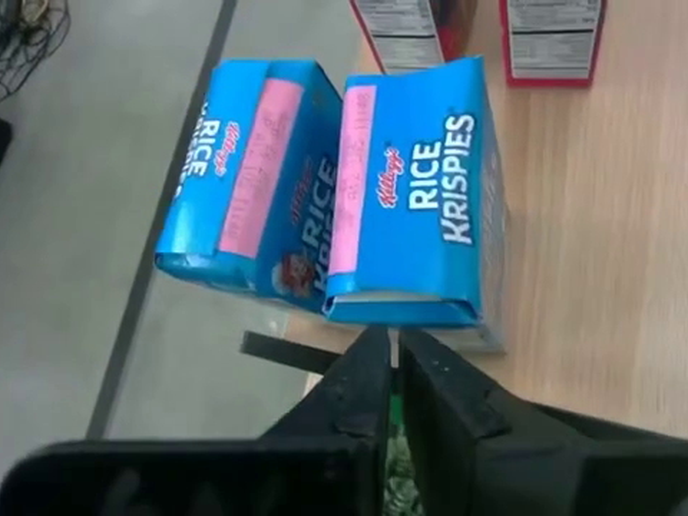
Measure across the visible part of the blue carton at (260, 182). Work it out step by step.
Real span ≈ 7.1 cm
Endpoints: (235, 291), (289, 61)
Span in pixels = √((289 - 235)² + (291 - 61)²) = 236 px
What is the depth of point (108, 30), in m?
2.028
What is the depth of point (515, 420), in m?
0.063
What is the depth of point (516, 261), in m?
0.223
